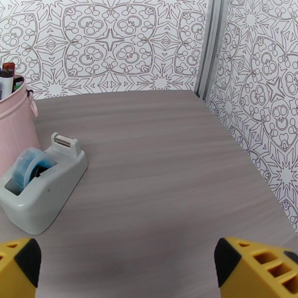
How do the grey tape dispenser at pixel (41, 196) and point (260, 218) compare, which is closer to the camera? the grey tape dispenser at pixel (41, 196)
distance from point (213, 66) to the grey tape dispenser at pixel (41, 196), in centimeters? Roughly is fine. 46 cm
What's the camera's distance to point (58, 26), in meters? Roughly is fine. 0.33 m
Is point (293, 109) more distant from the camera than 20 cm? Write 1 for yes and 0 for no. 1
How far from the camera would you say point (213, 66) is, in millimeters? 463 mm
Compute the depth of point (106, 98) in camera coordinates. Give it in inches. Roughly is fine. 16 in
